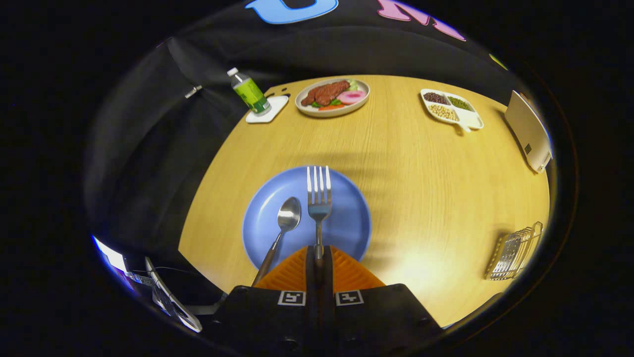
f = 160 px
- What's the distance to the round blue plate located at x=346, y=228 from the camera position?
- ~21.9 centimeters
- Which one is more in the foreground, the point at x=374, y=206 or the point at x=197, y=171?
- the point at x=374, y=206
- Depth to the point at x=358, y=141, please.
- ~30.0 centimeters
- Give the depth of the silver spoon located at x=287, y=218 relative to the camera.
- ~24.6 centimeters
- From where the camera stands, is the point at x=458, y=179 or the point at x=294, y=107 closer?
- the point at x=458, y=179
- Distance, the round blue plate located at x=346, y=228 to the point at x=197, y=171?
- ~88.1 centimeters
